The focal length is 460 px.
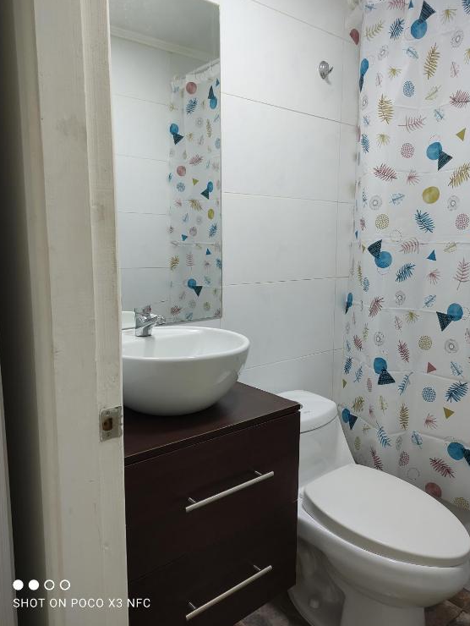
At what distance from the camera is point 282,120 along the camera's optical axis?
164cm

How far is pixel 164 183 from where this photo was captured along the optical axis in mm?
1439

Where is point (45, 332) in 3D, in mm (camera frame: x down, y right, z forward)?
(23, -229, 553)

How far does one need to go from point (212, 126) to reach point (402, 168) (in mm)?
719

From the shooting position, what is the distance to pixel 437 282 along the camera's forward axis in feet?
5.34

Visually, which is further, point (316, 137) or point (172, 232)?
point (316, 137)

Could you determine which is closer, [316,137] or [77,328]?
[77,328]

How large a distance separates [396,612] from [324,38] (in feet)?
6.40

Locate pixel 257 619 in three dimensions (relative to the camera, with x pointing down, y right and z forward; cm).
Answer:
(105, 8, 158)

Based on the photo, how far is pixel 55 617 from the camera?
2.00 ft

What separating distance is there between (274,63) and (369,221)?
67 centimetres

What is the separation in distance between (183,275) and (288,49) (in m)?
0.90

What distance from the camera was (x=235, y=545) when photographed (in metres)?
1.13

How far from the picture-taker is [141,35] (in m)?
1.34

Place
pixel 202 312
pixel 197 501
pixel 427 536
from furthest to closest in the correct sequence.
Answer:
pixel 202 312, pixel 427 536, pixel 197 501

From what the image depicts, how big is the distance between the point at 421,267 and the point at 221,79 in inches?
37.3

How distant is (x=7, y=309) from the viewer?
2.05 ft

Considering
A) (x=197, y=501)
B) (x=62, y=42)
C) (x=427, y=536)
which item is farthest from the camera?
(x=427, y=536)

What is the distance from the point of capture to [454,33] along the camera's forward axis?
59.8 inches

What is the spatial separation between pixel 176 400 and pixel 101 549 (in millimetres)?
454

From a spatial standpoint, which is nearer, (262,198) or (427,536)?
(427,536)

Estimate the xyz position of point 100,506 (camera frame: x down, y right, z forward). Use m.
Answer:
(0.26, -0.18, 0.62)

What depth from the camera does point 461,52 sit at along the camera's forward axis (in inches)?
59.3
